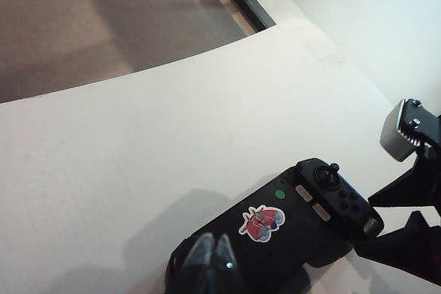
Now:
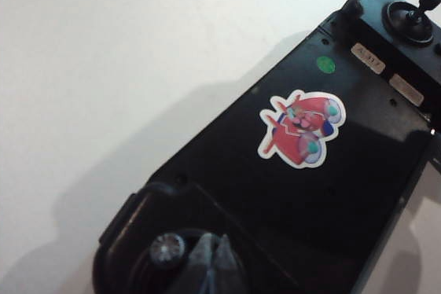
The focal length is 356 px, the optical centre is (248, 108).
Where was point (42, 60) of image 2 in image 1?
[156, 146]
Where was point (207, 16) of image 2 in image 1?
[226, 137]
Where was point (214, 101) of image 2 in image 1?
[221, 174]
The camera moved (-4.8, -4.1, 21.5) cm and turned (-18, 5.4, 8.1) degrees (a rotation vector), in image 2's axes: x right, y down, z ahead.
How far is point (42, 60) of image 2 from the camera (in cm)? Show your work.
Match in image 1: (156, 146)
Lens distortion: small
Without the rotation = (156, 146) rotated by (18, -5.4, -8.1) degrees = (116, 48)
Disparity in x = 116 − 42 = 74 px
Pixels from centre = 116 − 248 = -132 px
Depth = (focal length × move right − pixels from centre × move ahead) / disparity = (356 × (-4.8) − (-132) × 21.5) / 74 = (-1708.8 − (-2838)) / 74 = 1129.2 / 74 = 15.3 cm
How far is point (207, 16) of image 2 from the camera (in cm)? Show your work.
Match in image 1: (226, 137)
Lens distortion: small
Without the rotation = (226, 137) rotated by (18, -5.4, -8.1) degrees = (187, 29)
Disparity in x = 187 − 207 = -20 px
Pixels from centre = 187 − 248 = -61 px
Depth = (focal length × move right − pixels from centre × move ahead) / disparity = (356 × (-4.8) − (-61) × 21.5) / (-20) = (-1708.8 − (-1311.5)) / (-20) = -397.3 / (-20) = 19.9 cm
